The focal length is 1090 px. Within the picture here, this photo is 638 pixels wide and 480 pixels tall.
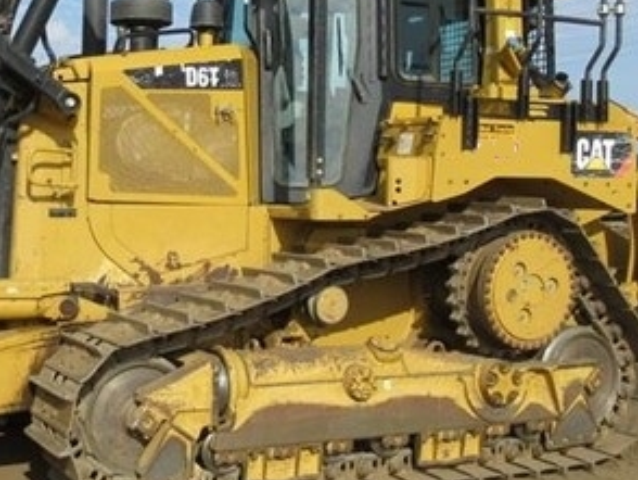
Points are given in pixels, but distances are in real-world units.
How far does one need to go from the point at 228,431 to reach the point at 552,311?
217 cm

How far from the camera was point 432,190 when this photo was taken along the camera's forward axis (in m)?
6.20

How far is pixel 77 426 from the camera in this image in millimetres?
5047

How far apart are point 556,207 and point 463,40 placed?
48.1 inches

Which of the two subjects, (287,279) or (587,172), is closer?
(287,279)

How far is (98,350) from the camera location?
201 inches

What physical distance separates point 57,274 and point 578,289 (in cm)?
327

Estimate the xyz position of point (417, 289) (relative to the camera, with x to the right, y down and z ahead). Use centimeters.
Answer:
(60, 31, 682)

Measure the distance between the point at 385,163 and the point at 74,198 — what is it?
5.83ft

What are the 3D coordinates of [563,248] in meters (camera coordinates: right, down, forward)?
(1.44, 0.05, 6.64)

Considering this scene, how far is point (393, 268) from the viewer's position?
6.18 m

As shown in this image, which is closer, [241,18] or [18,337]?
[18,337]

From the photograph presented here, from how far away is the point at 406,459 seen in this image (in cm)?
620

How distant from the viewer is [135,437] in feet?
17.5

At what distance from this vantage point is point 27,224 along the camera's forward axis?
5846 mm

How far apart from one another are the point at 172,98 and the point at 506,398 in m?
2.57

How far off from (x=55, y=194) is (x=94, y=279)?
1.69ft

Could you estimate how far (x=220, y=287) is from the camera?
5.84 metres

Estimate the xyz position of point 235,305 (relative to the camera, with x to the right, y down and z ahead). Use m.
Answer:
(-0.42, 0.33, 5.47)

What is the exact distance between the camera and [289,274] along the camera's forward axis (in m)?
5.71

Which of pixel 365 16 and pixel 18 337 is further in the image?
pixel 365 16
